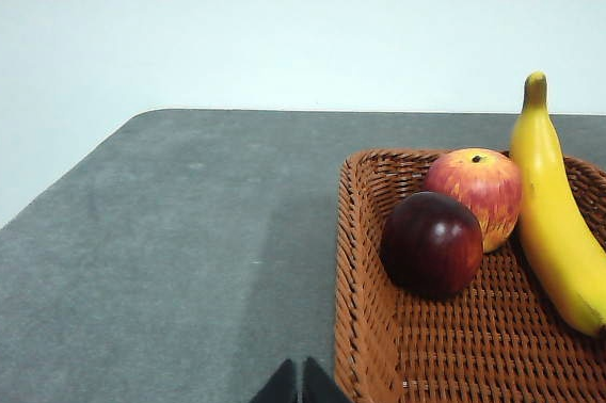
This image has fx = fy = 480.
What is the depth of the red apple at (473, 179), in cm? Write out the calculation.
Physical span ≈ 6.9 cm
Endpoints: (448, 152), (515, 224)
Apparent span = √((515 - 448)² + (224 - 152)²) = 98 px
Distance from the camera = focal length · physical span / apparent span = 480 · 6.9 / 98 = 33.8 cm
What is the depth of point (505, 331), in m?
0.293
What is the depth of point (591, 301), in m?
0.266
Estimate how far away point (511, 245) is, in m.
0.366
